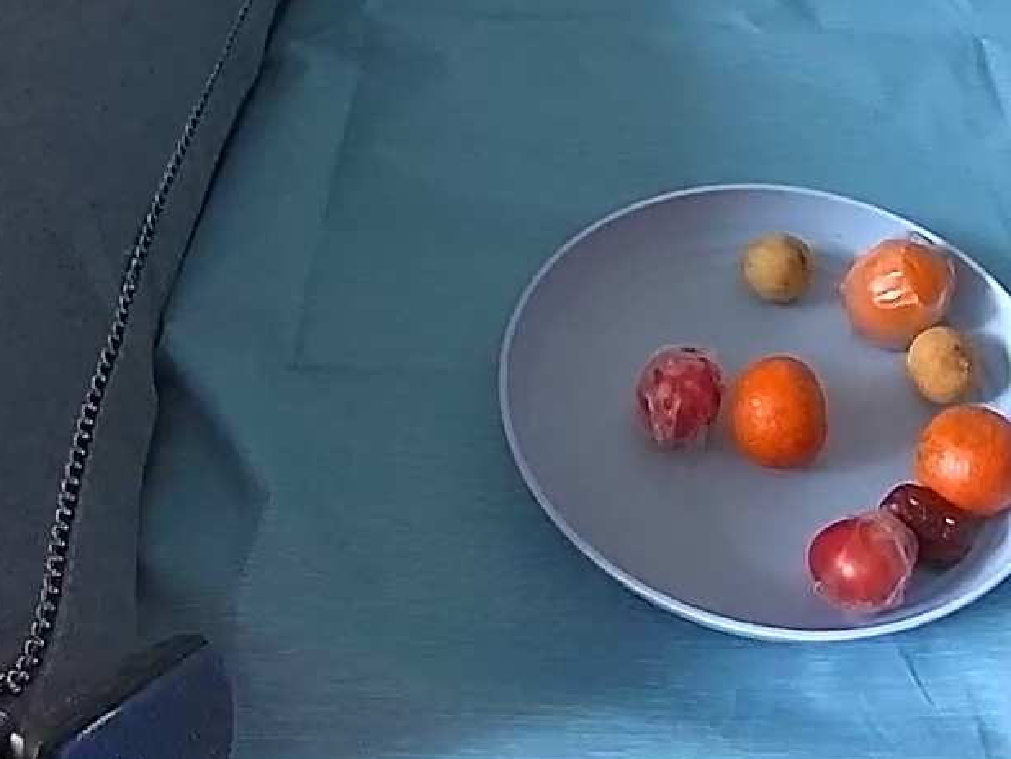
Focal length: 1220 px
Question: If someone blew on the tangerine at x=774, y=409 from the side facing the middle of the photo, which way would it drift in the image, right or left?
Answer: Right.

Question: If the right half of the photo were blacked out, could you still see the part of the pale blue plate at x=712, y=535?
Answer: No.

